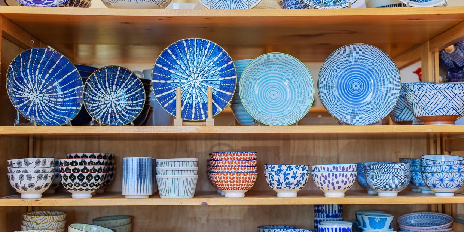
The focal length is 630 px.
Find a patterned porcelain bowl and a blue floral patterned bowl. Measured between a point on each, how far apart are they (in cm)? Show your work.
Patterned porcelain bowl: pixel (388, 183), depth ~ 189.4 cm
Blue floral patterned bowl: pixel (286, 182), depth ~ 187.9 cm
Gap in the image plane ~ 30.8 cm
Depth gap = 189.4 - 187.9 = 1.5 cm
Distance = sqrt(gap in the image plane**2 + depth gap**2) = sqrt(30.8**2 + 1.5**2) = 30.8 cm
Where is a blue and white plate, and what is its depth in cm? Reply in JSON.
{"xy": [194, 78], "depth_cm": 197.4}
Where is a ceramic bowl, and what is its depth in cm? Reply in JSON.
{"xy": [233, 162], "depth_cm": 188.5}
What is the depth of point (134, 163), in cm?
190.3
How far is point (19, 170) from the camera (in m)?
1.860
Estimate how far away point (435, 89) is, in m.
1.907
